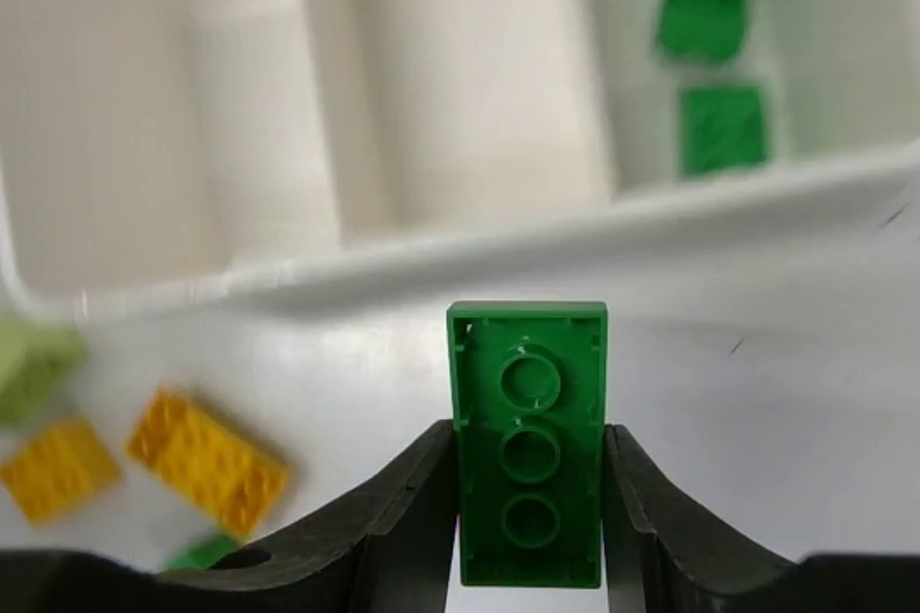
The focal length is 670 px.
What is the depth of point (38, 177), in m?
0.194
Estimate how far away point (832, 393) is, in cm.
26.6
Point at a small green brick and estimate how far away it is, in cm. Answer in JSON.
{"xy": [723, 136], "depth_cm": 25.5}
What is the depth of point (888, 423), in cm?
26.6
